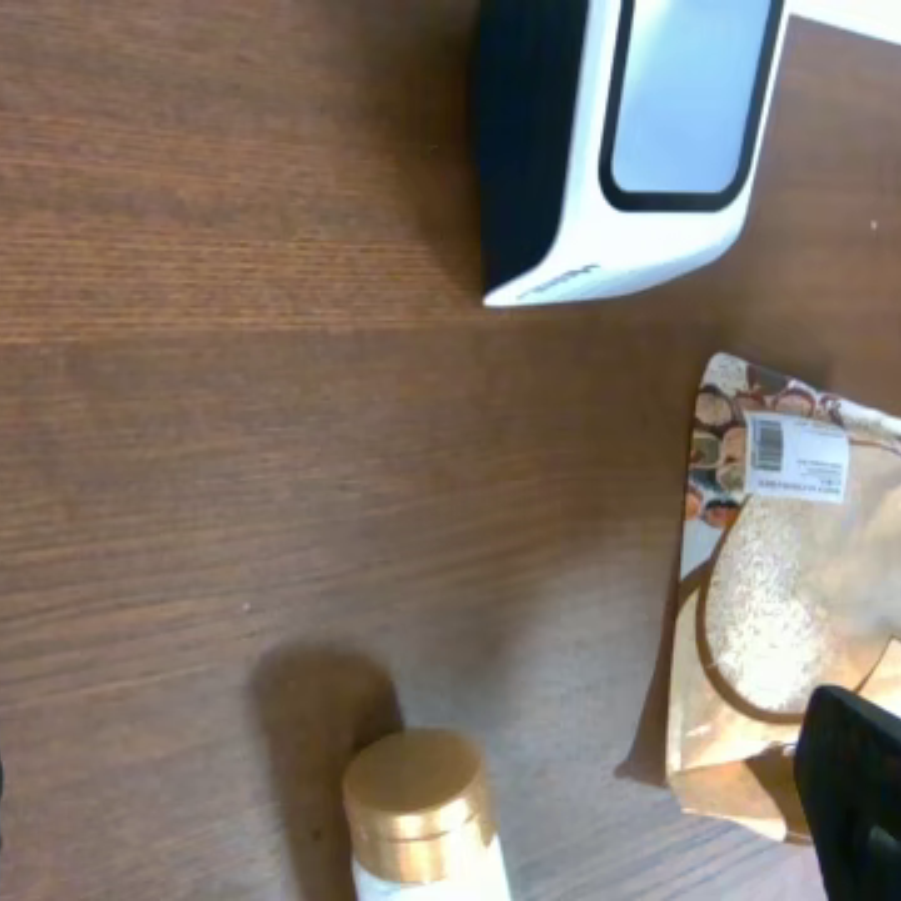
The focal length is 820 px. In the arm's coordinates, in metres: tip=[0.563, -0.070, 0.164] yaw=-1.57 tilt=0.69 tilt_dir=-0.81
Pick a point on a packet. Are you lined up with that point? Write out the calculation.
Packet: pixel (819, 554)
Going straight down, the gripper lands at: (105, 561)
Offset right in the picture ≈ 0.303 m
Offset up in the picture ≈ -0.012 m
Picture right, in the arm's axes = (cos(yaw), sin(yaw)) = (cos(-1.57), sin(-1.57)) = (0.001, -1.000)
Picture up, in the arm's axes = (-sin(yaw), cos(yaw)) = (1.000, 0.001)
Move = offset right × picture right + offset up × picture up = 0.303 × (0.001, -1.000) + (-0.012) × (1.000, 0.001) = (-0.012, -0.303) m
Target = tip + move = (0.563, -0.070) + (-0.012, -0.303) = (0.551, -0.373) m
Distance to move = √((-0.012)² + (-0.303)²) = 0.303 m
Lined up (within 0.02 m)? 0.303 ≥ 0.02, so no
